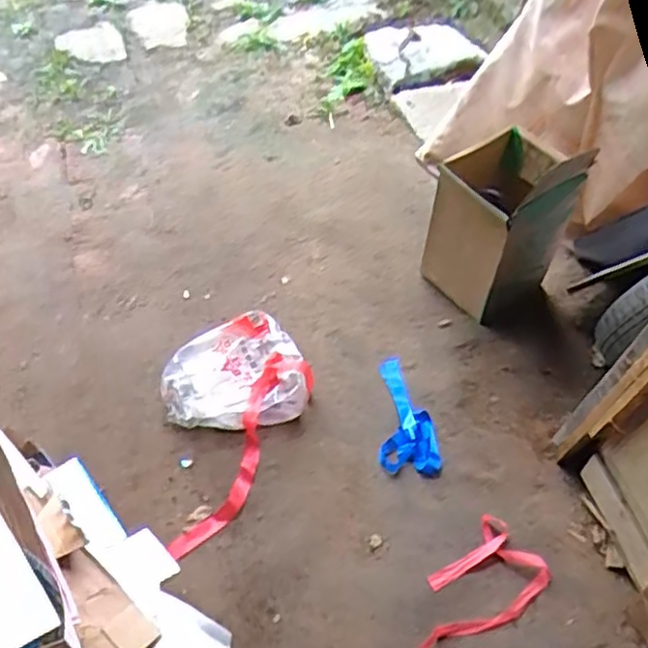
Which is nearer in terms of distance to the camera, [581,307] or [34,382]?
[34,382]

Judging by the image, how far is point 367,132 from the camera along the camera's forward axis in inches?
81.89

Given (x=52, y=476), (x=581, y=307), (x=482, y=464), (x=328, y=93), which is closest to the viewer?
(x=52, y=476)

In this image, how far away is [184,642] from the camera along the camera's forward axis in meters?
1.030

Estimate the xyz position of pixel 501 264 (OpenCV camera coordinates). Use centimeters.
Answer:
(38.6, -12.9, 149.4)

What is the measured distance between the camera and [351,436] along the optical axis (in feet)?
4.596

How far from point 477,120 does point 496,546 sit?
1.097 m

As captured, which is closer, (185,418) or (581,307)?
(185,418)

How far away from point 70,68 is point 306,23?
88.8cm

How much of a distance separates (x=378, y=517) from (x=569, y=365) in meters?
0.605

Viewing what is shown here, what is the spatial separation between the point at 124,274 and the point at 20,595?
84.5 cm

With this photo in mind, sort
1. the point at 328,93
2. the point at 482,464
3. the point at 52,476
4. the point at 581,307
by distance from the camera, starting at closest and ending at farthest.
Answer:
1. the point at 52,476
2. the point at 482,464
3. the point at 581,307
4. the point at 328,93

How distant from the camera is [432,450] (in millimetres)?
1379

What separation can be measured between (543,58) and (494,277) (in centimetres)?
57.8

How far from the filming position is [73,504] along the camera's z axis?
118.3 centimetres

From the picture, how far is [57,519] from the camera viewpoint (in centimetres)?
109.4

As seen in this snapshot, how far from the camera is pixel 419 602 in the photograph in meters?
1.197

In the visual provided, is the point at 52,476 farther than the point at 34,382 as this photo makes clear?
No

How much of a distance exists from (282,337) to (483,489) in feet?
1.642

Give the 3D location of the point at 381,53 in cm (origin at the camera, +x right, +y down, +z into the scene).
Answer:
(18.6, -87.6, 222.6)

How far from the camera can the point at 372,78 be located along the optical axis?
219.6cm

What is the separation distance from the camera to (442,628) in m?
1.167

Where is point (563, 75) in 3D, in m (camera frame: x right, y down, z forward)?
(0.564, -0.585, 1.620)
